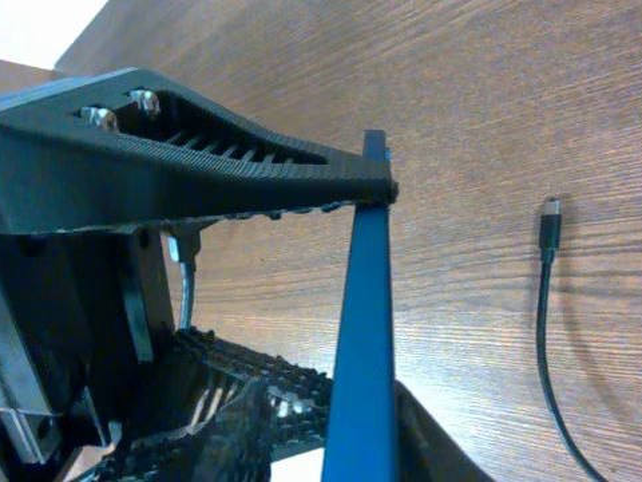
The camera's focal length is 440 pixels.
- depth reading for the spot at 99,48: 62.8cm
- the spot at 202,64 observed depth: 45.0cm
- farther from lens, the spot at 385,422 or the spot at 427,196: the spot at 427,196
- Distance (the spot at 456,188, the spot at 99,48): 59.6cm
- depth at the spot at 456,188: 26.5cm
